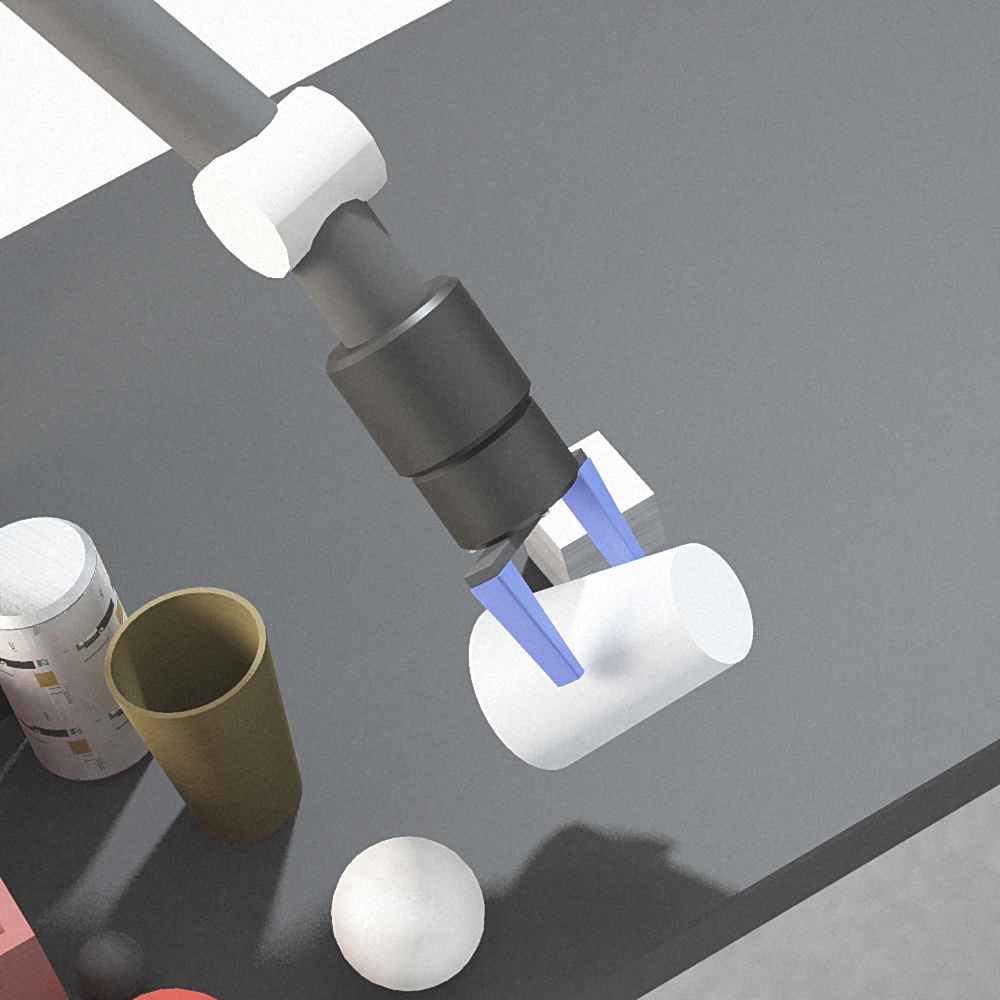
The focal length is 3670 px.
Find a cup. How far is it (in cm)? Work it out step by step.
Location: (224, 737)
Edges: (150, 602), (292, 813)
Span in the image = sqrt((292 - 150)^2 + (813 - 602)^2) = 254 px
Actual span ≈ 12.2 cm
Depth = focal length * actual span / span in the image = 3670 * 12.2 / 254 = 176.3 cm
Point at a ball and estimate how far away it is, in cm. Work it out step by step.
Location: (408, 913)
Edges: (354, 968), (461, 860)
Span in the image = sqrt((461 - 354)^2 + (968 - 860)^2) = 152 px
Actual span ≈ 6.5 cm
Depth = focal length * actual span / span in the image = 3670 * 6.5 / 152 = 156.9 cm
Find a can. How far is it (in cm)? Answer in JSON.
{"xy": [62, 650], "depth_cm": 165.9}
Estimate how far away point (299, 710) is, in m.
1.73
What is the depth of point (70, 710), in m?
1.69
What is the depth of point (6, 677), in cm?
168.0
